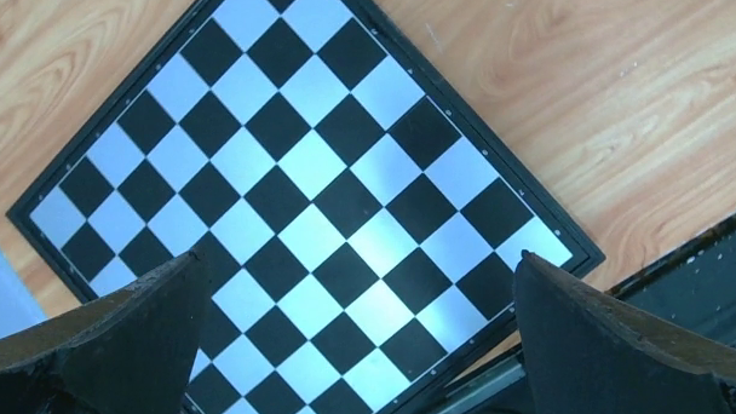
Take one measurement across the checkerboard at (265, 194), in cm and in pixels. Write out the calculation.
Actual span ≈ 30.3 cm
Edges: (148, 65), (434, 381)
Span in pixels = √((434 - 148)² + (381 - 65)²) = 426 px
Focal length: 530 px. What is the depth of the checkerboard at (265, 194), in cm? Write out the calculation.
Distance = focal length · actual span / span in pixels = 530 · 30.3 / 426 = 37.7 cm
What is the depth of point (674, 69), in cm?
33.8
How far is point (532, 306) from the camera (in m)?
0.131
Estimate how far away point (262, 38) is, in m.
0.358
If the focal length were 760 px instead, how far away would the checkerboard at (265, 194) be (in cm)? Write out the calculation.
Distance = focal length · actual span / span in pixels = 760 · 30.3 / 426 = 54.1 cm
